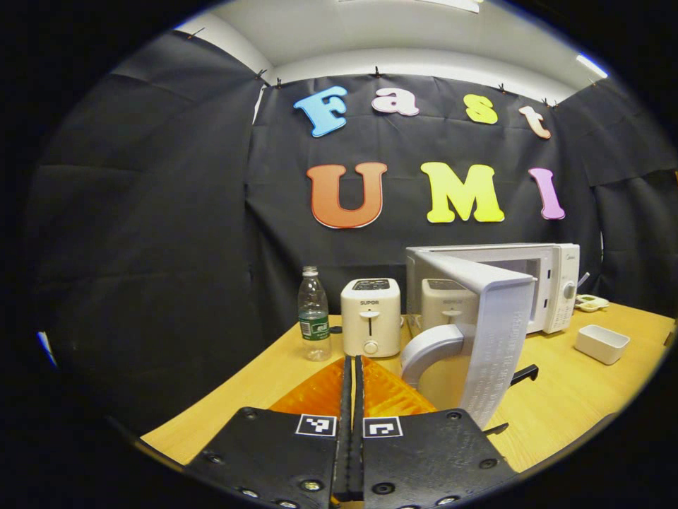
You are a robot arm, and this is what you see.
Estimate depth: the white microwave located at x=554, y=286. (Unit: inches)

Its depth is about 12.4in.

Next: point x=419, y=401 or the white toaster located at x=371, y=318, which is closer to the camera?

Looks like point x=419, y=401.

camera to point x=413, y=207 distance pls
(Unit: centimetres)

Somewhere near 78.6cm.

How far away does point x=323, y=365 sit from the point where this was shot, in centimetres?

Maybe 39.7cm.

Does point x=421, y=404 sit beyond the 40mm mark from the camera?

yes

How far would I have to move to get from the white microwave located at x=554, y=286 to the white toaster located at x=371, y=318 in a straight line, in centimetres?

The distance is about 41.7cm.

